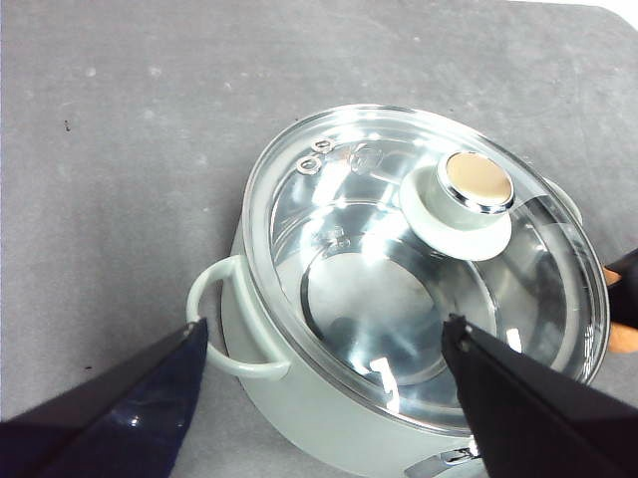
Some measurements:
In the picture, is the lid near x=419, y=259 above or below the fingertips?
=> above
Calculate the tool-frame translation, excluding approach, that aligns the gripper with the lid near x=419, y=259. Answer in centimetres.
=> right by 8.1 centimetres; down by 8.4 centimetres
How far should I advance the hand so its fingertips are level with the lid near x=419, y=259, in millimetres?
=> 251 millimetres
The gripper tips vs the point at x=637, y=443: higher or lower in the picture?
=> higher
